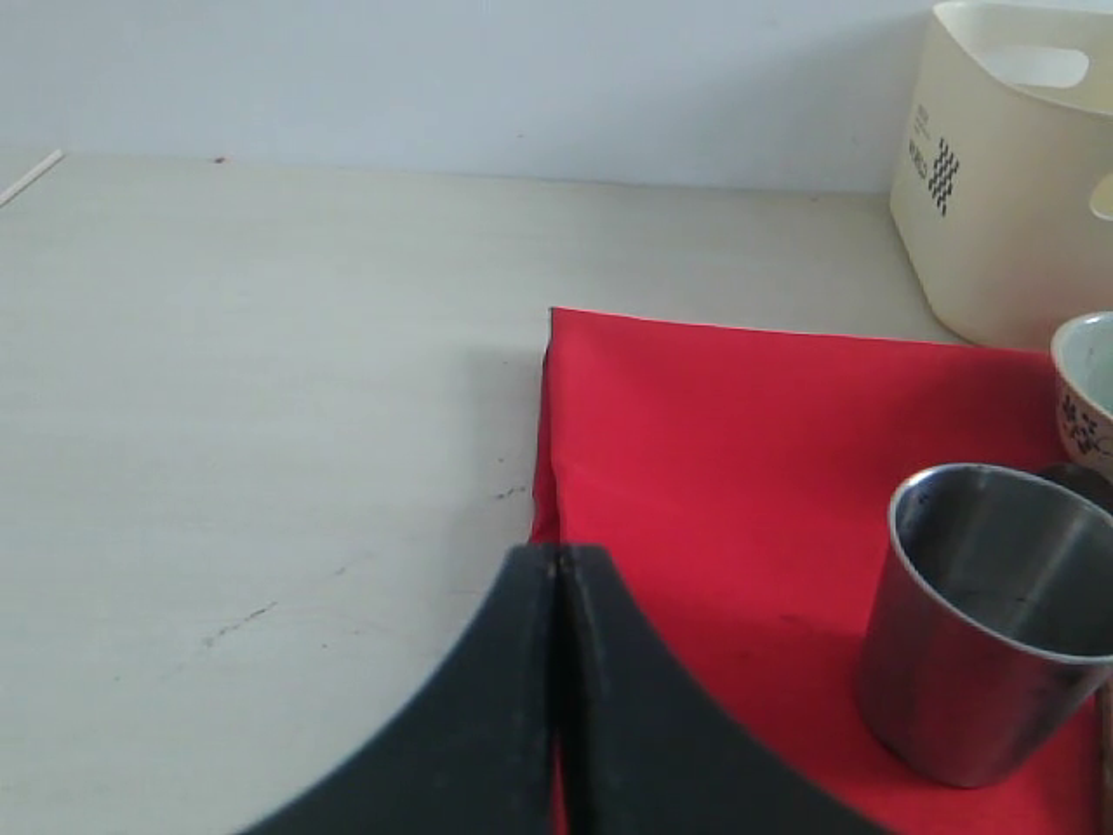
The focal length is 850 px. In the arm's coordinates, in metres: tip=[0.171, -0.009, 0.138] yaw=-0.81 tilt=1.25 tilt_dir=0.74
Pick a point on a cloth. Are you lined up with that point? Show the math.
Cloth: pixel (733, 460)
Where the gripper would land, going straight down: below the picture
Offset right in the picture ≈ 0.089 m
Offset up in the picture ≈ 0.205 m
Picture right, in the arm's axes = (cos(yaw), sin(yaw)) = (cos(-0.81), sin(-0.81)) = (0.689, -0.724)
Picture up, in the arm's axes = (-sin(yaw), cos(yaw)) = (0.724, 0.689)
Move = offset right × picture right + offset up × picture up = 0.089 × (0.689, -0.724) + 0.205 × (0.724, 0.689) = (0.210, 0.077) m
New position = tip + move = (0.171, -0.009) + (0.210, 0.077) = (0.381, 0.068) m
Distance to move = √(0.210² + 0.077²) = 0.224 m
Lined up (within 0.02 m)? 0.224 ≥ 0.02, so no
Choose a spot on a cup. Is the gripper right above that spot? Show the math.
Cup: pixel (986, 644)
Where the gripper would land, going straight down: below the picture
Offset right in the picture ≈ 0.120 m
Offset up in the picture ≈ 0.062 m
Picture right, in the arm's axes = (cos(yaw), sin(yaw)) = (cos(-0.81), sin(-0.81)) = (0.689, -0.724)
Picture up, in the arm's axes = (-sin(yaw), cos(yaw)) = (0.724, 0.689)
Move = offset right × picture right + offset up × picture up = 0.120 × (0.689, -0.724) + 0.062 × (0.724, 0.689) = (0.128, -0.044) m
New position = tip + move = (0.171, -0.009) + (0.128, -0.044) = (0.299, -0.053) m
Distance to move = √(0.128² + (-0.044)²) = 0.135 m
Lined up (within 0.02 m)? 0.135 ≥ 0.02, so no
